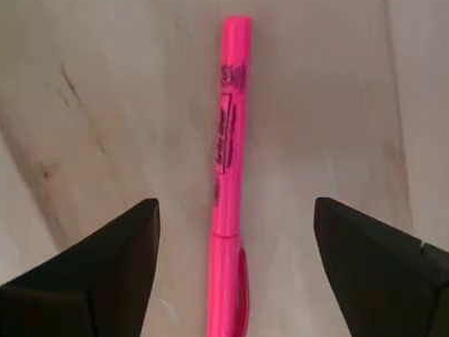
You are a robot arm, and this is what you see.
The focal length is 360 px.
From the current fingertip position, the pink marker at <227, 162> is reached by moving 0.003 m to the left, 0.008 m up and 0.024 m forward.
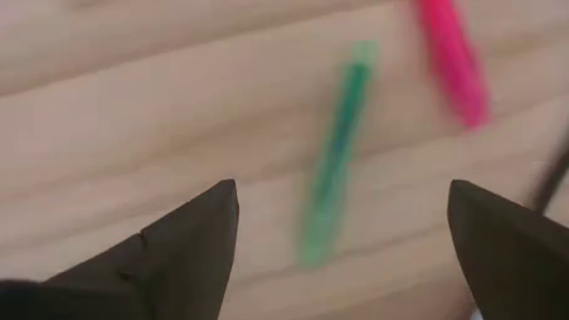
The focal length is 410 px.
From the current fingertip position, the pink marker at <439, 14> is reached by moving 0.039 m to the right, 0.042 m up and 0.060 m forward.
